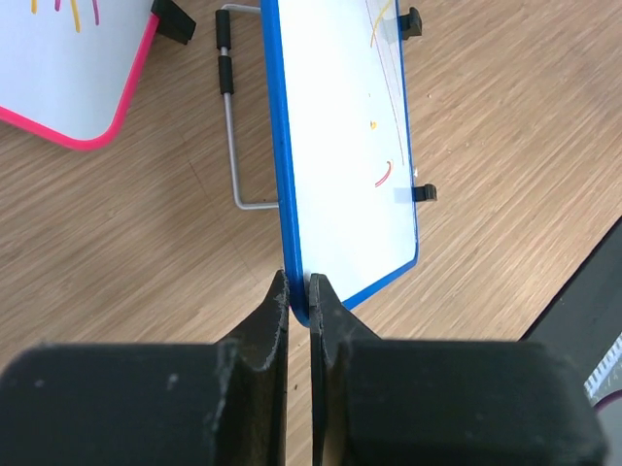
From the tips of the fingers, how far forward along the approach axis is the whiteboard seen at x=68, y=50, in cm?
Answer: 12.7 cm
